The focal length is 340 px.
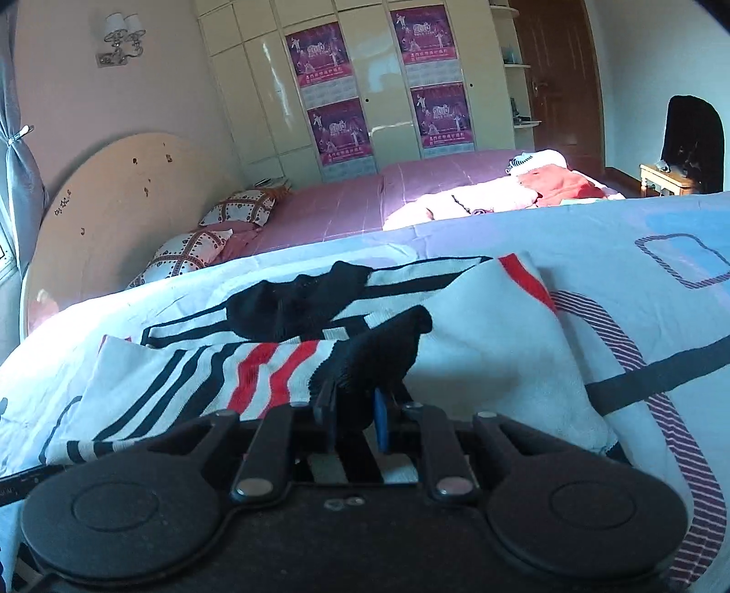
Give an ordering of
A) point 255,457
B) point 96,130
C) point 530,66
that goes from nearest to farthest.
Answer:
point 255,457 → point 96,130 → point 530,66

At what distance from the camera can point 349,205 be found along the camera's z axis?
1508mm

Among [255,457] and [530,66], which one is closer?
[255,457]

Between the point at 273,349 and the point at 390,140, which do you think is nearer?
the point at 273,349

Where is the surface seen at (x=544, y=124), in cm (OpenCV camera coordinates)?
(166.9, -166.3, 235.5)

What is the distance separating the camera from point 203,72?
1.777 m

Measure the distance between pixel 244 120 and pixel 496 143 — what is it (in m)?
1.878

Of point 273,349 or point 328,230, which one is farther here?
point 328,230

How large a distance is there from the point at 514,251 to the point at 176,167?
178.9cm

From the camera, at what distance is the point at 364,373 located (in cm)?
12.1

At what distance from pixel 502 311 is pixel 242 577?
227 mm

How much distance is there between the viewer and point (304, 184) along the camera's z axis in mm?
2443

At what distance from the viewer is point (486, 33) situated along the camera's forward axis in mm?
1649

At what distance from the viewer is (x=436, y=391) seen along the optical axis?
0.192 m

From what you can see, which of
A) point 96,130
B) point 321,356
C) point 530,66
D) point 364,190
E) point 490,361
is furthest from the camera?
point 530,66

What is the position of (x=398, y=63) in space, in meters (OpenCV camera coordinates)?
(0.288, -1.710, 1.873)

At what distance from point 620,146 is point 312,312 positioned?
138.12 inches

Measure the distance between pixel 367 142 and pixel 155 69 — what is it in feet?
5.078

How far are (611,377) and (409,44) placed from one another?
247.8 cm

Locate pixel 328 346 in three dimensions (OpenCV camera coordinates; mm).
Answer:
(-20, 26, 247)

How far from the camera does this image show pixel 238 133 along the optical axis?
220.1cm

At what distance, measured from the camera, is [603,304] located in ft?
0.729

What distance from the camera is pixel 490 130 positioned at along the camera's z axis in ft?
6.881
